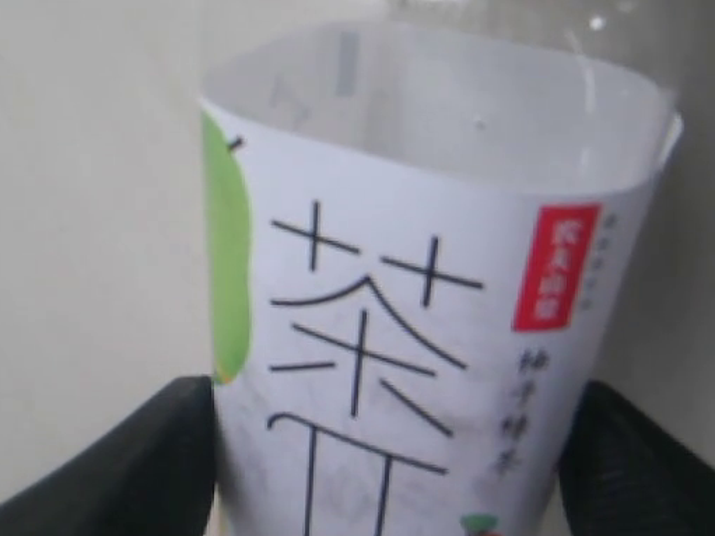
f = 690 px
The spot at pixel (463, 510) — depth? It's 3.1 in away.
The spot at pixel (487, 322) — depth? It's 3.1 in away.
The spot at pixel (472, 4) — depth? It's 4.9 in away.
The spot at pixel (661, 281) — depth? It's 5.4 in away.
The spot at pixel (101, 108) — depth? It's 6.5 in away.
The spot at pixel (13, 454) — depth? It's 9.9 in away.
